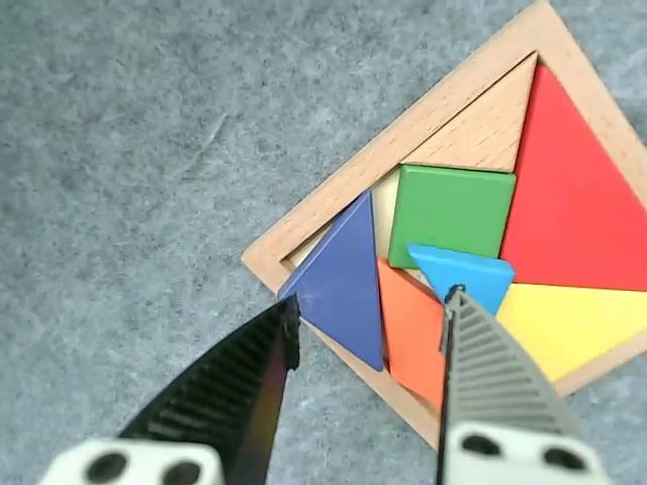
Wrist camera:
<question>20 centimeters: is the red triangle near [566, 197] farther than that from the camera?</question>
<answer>Nope.</answer>
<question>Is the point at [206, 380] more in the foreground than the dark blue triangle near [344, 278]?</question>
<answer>Yep.</answer>
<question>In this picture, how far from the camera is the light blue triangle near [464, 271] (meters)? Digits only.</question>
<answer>0.145</answer>
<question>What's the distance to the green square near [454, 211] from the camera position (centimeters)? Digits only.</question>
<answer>14.6</answer>
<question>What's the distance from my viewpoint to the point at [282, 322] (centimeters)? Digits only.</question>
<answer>11.7</answer>
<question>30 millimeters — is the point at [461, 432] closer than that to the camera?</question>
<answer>Nope.</answer>
